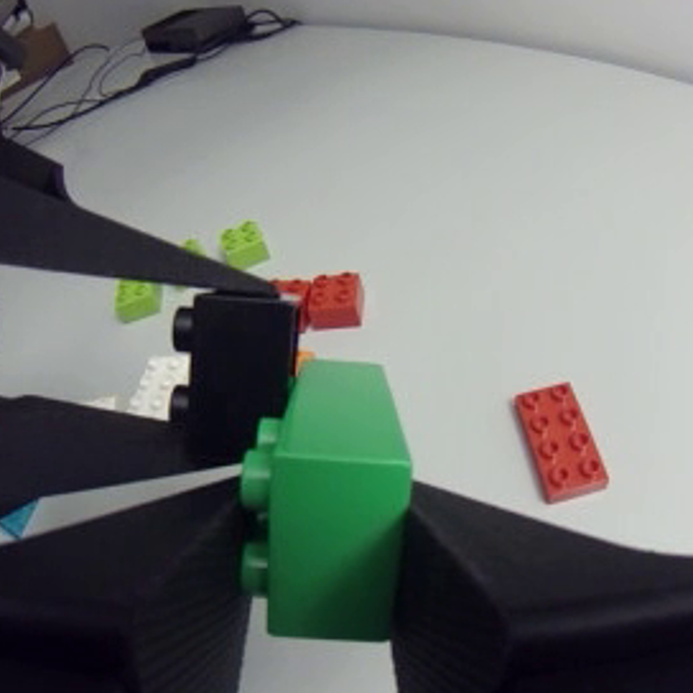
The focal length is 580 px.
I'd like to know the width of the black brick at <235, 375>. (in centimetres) Around 1.9 centimetres
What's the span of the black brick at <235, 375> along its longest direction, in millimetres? Around 32 millimetres
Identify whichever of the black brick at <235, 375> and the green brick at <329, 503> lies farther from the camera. The black brick
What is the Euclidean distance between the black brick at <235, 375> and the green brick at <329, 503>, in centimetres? Around 3.7 centimetres
